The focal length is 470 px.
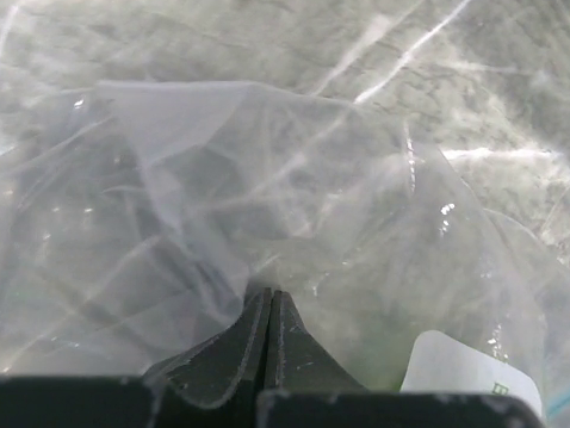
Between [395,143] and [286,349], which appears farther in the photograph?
[395,143]

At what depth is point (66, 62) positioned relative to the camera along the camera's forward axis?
110 millimetres

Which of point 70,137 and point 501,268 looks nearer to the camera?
point 70,137

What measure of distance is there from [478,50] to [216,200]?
0.323ft

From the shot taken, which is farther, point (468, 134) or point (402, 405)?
point (468, 134)

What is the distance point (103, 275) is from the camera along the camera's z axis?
0.421 ft

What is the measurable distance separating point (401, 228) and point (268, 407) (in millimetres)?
140

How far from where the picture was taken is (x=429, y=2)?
0.14 meters

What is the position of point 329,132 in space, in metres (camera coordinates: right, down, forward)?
(0.014, -0.024, 0.143)

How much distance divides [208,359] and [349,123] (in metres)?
0.09

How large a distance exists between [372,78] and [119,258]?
3.55 inches

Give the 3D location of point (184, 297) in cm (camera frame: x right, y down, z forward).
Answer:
(-3.0, 2.5, 14.0)

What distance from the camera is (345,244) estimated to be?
0.520 ft

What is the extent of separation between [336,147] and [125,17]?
2.65 inches

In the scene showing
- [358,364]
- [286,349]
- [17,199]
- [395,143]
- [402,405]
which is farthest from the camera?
[358,364]

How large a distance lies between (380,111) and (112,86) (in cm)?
7.8

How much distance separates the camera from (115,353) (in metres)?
0.14

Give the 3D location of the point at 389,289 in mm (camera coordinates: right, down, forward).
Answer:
(39, 28, 173)

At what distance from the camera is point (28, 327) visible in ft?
0.41

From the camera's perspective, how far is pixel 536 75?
0.549 ft

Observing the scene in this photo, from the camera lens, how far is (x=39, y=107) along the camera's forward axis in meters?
0.11

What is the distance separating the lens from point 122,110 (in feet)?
0.39

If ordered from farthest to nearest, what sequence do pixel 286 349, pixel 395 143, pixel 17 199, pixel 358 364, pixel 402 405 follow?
pixel 358 364
pixel 395 143
pixel 17 199
pixel 286 349
pixel 402 405
